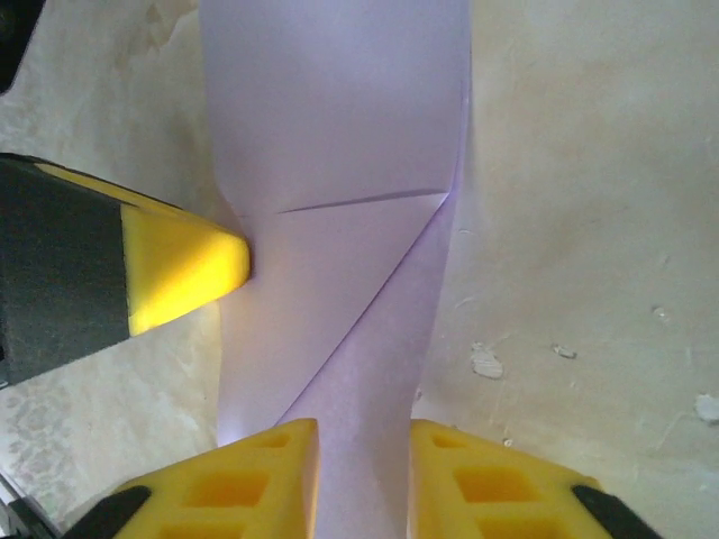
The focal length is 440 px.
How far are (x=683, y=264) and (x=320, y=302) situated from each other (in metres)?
0.084

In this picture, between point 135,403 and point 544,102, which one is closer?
point 544,102

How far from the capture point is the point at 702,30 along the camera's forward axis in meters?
0.066

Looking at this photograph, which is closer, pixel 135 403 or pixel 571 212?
pixel 571 212

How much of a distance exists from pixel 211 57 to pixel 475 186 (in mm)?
113

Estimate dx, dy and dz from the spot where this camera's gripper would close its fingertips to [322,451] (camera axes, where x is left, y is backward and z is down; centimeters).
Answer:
(1.1, -3.4, 1.6)

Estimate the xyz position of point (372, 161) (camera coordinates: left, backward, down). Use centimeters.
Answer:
(-0.3, -10.9, -2.8)

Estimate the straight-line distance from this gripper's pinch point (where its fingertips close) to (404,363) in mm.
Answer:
22

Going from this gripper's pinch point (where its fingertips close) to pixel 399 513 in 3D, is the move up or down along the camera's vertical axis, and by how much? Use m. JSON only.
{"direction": "down", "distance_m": 0.025}

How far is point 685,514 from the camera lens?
71mm

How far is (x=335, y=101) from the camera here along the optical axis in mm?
116

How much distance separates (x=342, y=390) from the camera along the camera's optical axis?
12.1cm

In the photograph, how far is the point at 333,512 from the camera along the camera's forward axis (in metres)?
0.126

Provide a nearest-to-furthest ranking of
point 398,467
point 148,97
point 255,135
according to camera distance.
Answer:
point 398,467 → point 255,135 → point 148,97

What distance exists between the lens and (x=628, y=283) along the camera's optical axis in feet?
0.244

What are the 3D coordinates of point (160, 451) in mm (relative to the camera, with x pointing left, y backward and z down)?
(92, -201, 82)

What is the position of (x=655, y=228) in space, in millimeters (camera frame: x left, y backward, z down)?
(-48, -71, -7)

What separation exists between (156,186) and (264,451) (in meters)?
0.149

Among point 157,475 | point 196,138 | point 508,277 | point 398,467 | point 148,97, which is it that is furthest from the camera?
point 148,97

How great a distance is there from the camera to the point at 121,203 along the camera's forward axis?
0.366 feet

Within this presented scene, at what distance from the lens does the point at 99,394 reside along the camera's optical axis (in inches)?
9.83

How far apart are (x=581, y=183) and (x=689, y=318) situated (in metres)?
0.028

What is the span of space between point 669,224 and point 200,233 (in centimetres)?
11.0

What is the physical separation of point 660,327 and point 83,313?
0.418ft

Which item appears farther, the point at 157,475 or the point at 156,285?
the point at 156,285

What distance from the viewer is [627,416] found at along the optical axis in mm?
76

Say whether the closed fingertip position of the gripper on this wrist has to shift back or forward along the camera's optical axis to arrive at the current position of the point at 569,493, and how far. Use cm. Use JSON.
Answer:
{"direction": "back", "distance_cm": 3.2}
